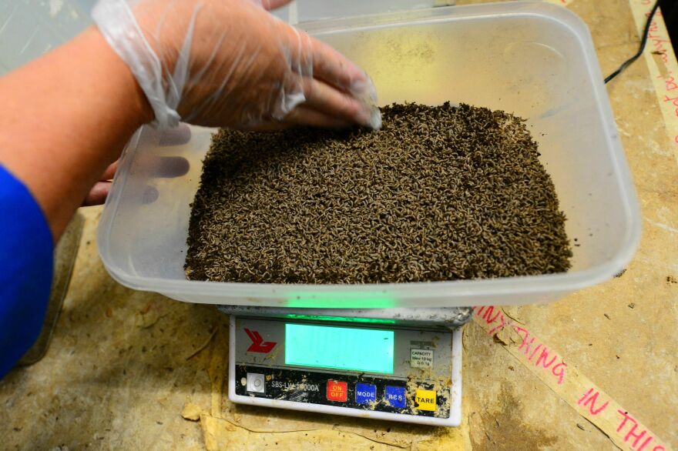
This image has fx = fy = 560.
**Question:** Could you estimate how far the digital kitchen scale seen at <349, 361> is from the camera?
**Answer:** Close to 42.9 cm.

**Question:** Which is the more faraway one, the green backlit screen seen at <339, 348> or the surface at <72, 319>?
**Answer:** The surface at <72, 319> is more distant.

**Question:** What's the distance to the scale display bezel seen at <337, 373> from the camera position?
**Answer:** 43.1 cm or so.

